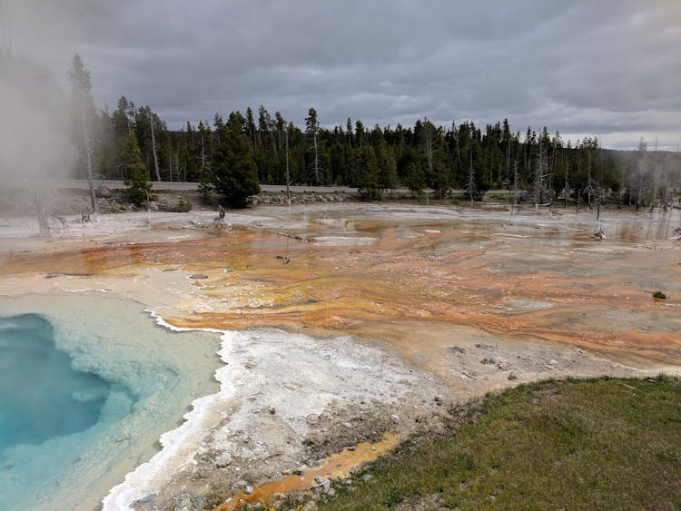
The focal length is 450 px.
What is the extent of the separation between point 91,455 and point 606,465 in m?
7.43

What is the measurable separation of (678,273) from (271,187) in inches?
1956

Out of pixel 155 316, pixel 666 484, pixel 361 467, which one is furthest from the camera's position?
pixel 155 316

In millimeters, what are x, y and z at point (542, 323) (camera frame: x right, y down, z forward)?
(6066, 2045, 13547)

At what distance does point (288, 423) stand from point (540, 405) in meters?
4.45

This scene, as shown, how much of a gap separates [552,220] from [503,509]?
48.5 meters

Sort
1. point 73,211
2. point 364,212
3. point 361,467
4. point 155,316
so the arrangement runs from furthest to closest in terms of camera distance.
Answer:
point 364,212
point 73,211
point 155,316
point 361,467

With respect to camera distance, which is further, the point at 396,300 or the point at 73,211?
the point at 73,211

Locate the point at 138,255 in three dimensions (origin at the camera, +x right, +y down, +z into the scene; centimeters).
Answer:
(-1021, 0, 2281)

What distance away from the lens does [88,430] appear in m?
7.80

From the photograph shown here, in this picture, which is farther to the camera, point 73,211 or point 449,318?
point 73,211

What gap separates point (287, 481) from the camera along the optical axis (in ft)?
20.7

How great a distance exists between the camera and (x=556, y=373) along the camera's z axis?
9867 millimetres

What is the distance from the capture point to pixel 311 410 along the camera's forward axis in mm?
8031

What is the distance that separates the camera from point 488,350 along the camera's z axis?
36.4 ft

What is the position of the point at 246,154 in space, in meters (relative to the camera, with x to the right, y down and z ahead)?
(-9.61, -10.30, 46.12)

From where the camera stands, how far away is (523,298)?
1627cm

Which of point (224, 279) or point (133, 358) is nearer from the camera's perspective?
point (133, 358)

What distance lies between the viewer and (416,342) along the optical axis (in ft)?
37.2

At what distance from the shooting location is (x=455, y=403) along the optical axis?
27.9 feet

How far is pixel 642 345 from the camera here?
39.0ft

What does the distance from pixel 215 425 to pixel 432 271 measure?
14458 millimetres

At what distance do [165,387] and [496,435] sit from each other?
6202 millimetres
